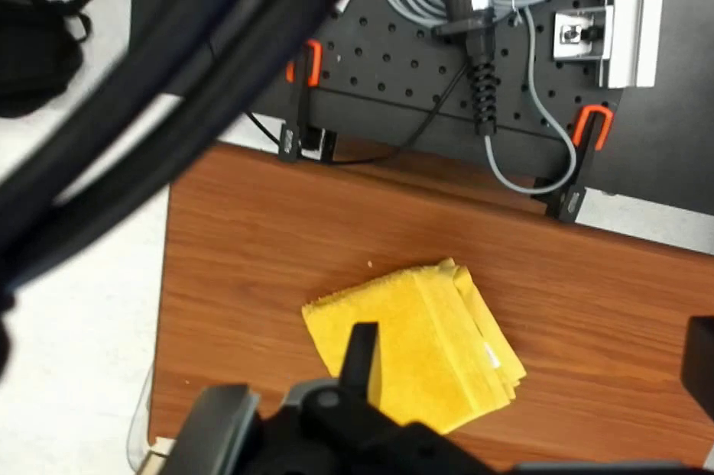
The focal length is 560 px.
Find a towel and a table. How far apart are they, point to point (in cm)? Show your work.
Towel: at (421, 344), depth ~ 52.8 cm
Table: at (597, 306), depth ~ 55.2 cm
Offset in the image plane ~ 17.6 cm
Depth offset = 55.2 - 52.8 = 2.4 cm
Total distance = sqrt(offset in the image plane**2 + depth offset**2) = sqrt(17.6**2 + 2.4**2) = 17.8 cm
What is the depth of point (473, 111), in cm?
51.6
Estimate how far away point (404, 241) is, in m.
0.527
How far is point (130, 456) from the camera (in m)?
1.532
